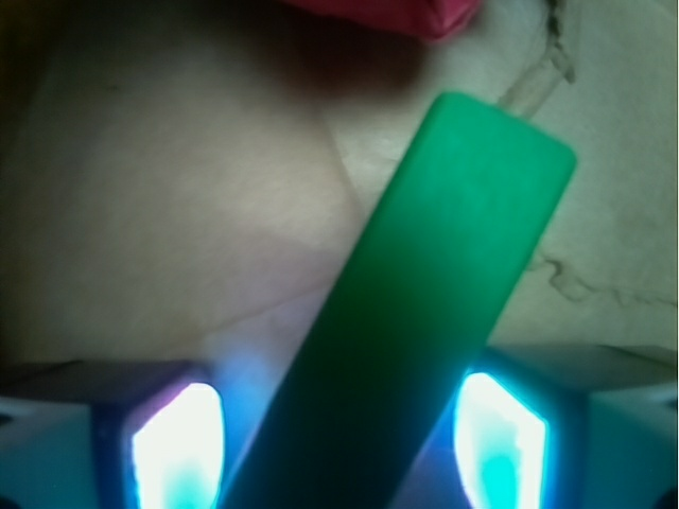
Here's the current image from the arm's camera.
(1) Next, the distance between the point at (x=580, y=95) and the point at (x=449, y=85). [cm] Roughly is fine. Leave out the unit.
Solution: 4
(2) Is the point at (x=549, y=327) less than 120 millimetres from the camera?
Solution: yes
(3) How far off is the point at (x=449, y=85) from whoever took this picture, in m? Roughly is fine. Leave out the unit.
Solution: 0.09
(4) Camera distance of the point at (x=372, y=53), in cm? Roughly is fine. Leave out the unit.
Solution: 9
